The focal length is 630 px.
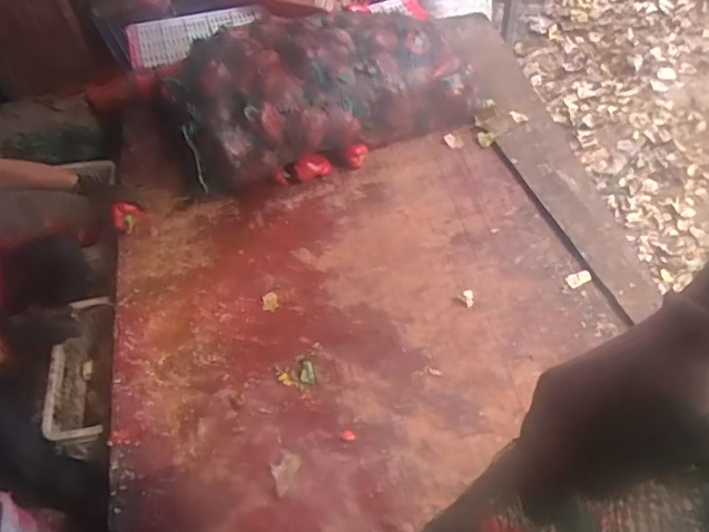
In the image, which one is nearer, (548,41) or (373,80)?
(373,80)

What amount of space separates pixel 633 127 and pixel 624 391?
1.278 metres

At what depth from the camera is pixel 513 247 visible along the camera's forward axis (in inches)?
48.05

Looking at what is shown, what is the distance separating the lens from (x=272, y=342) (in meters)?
1.131

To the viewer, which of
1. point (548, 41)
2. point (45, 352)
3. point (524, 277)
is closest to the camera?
point (45, 352)

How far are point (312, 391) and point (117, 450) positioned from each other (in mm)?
313

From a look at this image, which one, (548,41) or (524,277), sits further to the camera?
(548,41)

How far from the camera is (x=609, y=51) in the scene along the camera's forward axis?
146.2 centimetres

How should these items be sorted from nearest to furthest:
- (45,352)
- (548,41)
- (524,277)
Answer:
(45,352)
(524,277)
(548,41)

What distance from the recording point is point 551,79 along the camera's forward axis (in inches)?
59.95

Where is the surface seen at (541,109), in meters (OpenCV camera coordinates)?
(0.391, -0.326, 1.286)

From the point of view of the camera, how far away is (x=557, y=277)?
46.30 inches

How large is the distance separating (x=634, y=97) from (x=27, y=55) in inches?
49.60

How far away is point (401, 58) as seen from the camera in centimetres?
115.2

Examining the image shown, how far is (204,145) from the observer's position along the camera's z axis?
1.090 m

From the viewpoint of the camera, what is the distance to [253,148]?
114.0 centimetres

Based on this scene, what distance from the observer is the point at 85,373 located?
3.711ft

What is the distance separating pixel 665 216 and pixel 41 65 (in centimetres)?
132.3

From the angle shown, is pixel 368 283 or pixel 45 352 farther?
pixel 368 283

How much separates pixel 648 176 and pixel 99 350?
1229 millimetres

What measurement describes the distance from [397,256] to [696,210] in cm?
72.0

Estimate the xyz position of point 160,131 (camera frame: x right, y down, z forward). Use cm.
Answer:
(-34.6, -24.1, 114.8)

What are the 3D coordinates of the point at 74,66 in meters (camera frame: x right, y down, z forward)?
(-0.507, -0.363, 1.169)
